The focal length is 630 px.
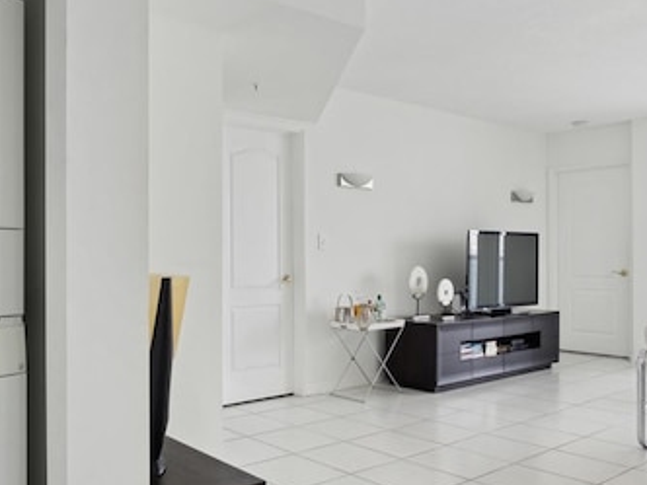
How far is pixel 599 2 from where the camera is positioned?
13.5 feet

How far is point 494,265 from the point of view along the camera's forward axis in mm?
6510

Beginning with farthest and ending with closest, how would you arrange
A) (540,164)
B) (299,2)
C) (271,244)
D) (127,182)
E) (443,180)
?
(540,164) > (443,180) > (271,244) > (299,2) > (127,182)

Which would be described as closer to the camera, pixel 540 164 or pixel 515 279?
pixel 515 279

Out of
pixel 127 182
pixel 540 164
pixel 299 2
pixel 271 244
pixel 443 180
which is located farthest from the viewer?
pixel 540 164

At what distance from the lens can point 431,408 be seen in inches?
198

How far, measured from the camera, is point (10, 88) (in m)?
1.55

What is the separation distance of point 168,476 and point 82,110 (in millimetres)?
1195

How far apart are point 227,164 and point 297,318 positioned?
4.63 ft

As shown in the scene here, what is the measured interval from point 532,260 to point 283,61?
4.28 m

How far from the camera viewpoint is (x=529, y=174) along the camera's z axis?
7.97 metres

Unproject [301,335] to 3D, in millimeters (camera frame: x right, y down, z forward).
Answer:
(-203, 778, 5267)

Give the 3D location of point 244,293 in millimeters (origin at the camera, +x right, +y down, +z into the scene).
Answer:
(-631, 399, 4926)

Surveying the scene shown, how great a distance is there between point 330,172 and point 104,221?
414cm

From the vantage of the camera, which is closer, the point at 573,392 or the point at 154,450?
the point at 154,450

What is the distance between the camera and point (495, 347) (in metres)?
6.19

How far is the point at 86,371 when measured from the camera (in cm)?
144

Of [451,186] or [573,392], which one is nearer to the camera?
[573,392]

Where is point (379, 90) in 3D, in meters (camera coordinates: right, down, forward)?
(0.46, -1.35, 5.88)

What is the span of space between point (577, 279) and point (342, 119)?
391cm

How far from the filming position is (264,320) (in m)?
5.08

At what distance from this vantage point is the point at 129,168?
154cm

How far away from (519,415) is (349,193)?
2243 mm
